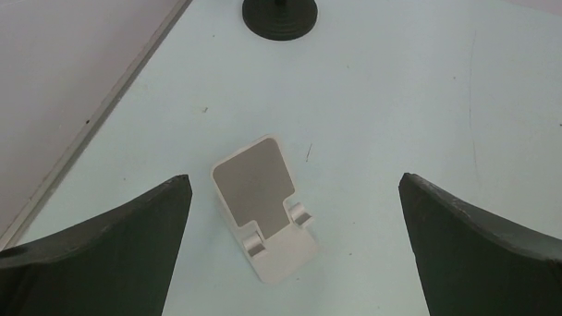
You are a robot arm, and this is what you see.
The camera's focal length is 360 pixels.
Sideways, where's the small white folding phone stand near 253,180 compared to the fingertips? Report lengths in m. 0.036 metres to the left
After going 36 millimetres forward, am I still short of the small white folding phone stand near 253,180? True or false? true
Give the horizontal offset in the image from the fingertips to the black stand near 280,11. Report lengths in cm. 2.4 centimetres to the left
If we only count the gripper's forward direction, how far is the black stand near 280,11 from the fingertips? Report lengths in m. 0.391 metres
